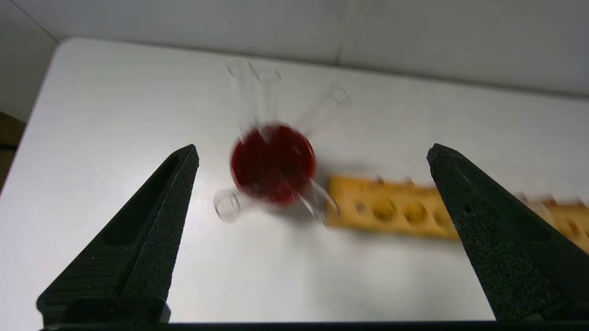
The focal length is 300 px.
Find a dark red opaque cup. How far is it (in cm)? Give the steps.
Pixel: (273, 163)
Edges: (274, 123), (275, 208)
Size in the image = √((275 - 274)² + (208 - 123)²) = 85 px
True size ≈ 8.4 cm
Depth = focal length · true size / size in the image = 300 · 8.4 / 85 = 29.6 cm
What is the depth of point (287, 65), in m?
0.417
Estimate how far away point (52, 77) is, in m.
0.406
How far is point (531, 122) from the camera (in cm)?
40.3
